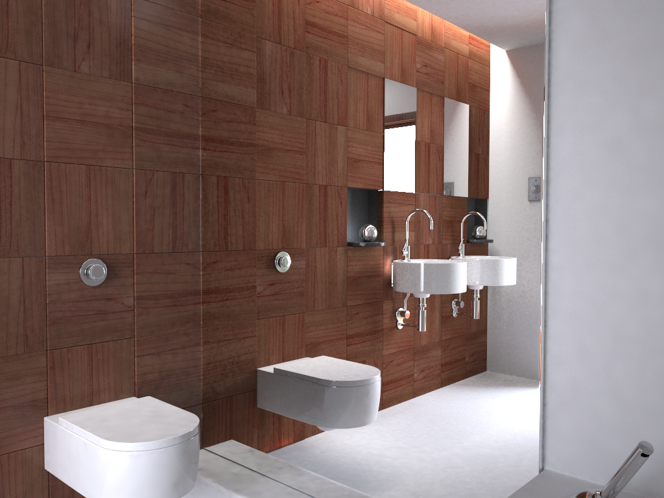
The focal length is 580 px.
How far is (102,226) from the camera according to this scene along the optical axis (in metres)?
2.07

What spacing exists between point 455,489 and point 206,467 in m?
1.05

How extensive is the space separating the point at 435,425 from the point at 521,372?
317 mm

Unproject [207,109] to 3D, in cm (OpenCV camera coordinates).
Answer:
(-50, -56, 232)

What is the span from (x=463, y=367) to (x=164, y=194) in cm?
133

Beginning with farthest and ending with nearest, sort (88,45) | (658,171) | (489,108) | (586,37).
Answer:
1. (88,45)
2. (489,108)
3. (586,37)
4. (658,171)

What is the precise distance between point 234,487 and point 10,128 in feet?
4.69

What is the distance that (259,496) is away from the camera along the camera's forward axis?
1.98 meters

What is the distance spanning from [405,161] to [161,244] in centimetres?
107

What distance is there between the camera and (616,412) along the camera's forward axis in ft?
4.33

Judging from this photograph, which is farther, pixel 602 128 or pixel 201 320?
pixel 201 320

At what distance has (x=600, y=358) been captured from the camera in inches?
52.8

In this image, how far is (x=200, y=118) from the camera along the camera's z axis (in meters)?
2.36

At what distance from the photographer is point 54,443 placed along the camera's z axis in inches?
74.1

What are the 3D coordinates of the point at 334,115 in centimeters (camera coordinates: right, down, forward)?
(1, -43, 186)

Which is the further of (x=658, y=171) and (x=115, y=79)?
(x=115, y=79)

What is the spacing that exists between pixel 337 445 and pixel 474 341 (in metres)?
0.64

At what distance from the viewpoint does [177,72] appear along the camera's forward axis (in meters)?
2.27

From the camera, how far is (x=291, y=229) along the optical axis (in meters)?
2.01

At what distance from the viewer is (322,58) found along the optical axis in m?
1.89

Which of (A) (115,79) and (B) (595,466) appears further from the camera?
(A) (115,79)

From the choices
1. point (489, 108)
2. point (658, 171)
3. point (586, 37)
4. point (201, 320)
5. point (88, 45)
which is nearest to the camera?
point (658, 171)

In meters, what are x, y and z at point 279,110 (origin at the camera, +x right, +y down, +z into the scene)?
(-0.18, -0.49, 2.03)
